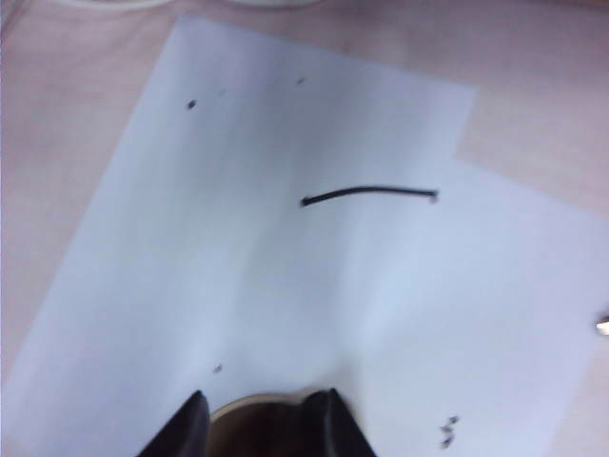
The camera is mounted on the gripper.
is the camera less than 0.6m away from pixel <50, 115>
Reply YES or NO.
YES
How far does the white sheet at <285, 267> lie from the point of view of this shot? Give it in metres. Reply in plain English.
I'd say 0.257m.
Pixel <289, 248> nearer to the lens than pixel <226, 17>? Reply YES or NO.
YES
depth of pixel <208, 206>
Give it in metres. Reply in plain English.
The camera is 0.274m from pixel <208, 206>.
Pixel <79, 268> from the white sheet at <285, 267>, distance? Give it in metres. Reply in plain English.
About 0.138m apart.
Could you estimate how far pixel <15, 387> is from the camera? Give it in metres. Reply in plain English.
I'd estimate 0.274m.
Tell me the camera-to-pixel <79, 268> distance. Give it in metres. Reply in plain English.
It's about 0.283m away.
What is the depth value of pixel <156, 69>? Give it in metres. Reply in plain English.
0.303m.
